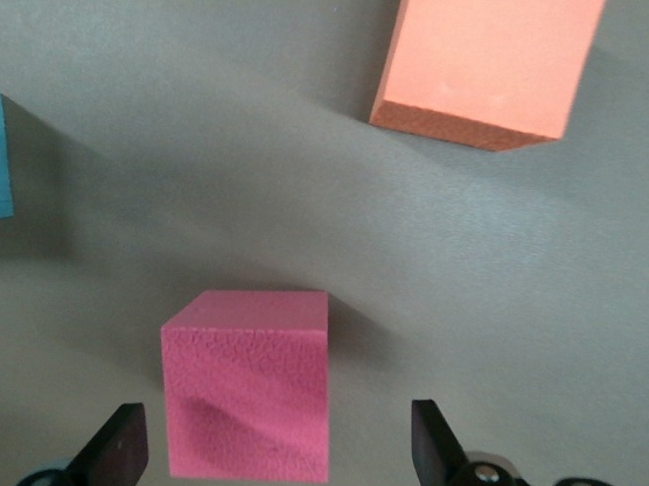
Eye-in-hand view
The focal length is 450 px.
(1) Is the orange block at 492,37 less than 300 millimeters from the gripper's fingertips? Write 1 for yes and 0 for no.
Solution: 1
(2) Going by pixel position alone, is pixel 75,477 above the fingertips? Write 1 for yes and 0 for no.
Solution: 0.
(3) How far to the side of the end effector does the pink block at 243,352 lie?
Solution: Lining my fingers up with the pink block at 243,352 takes a sideways move of 1.3 centimeters left.
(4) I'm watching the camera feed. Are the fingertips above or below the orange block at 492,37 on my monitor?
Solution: The fingertips appear below the orange block at 492,37 in the image.
